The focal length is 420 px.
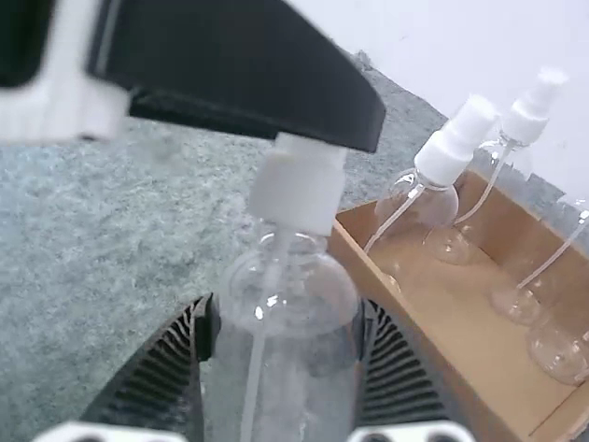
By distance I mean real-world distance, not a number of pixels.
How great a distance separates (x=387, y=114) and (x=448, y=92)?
8.8cm

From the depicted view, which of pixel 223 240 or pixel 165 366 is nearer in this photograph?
pixel 165 366

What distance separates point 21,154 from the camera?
0.319 meters

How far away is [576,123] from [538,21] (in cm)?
11.0

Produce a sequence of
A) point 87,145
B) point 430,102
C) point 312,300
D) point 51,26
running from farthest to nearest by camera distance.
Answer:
point 430,102, point 87,145, point 312,300, point 51,26

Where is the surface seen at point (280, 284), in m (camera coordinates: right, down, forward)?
(-0.004, 0.017, 0.113)

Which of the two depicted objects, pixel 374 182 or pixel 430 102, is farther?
pixel 430 102

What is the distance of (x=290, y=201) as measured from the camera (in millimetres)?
99

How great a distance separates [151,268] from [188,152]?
0.126 metres

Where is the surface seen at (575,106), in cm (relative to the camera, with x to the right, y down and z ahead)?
(28.1, -11.4, 41.6)

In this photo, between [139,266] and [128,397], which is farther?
[139,266]

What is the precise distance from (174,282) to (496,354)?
0.214 meters

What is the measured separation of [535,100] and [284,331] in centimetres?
21.8

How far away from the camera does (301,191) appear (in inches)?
3.86

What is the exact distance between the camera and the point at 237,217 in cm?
31.7

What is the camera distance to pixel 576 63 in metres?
0.403

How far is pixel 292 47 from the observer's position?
0.069 meters

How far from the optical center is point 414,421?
0.083 m

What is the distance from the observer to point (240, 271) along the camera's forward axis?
0.386 ft

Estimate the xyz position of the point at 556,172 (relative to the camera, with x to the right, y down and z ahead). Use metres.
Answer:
(0.283, -0.052, 0.449)

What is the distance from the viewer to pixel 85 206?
296 millimetres

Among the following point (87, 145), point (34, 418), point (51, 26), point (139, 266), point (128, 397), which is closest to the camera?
point (51, 26)

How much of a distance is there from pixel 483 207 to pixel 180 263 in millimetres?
225
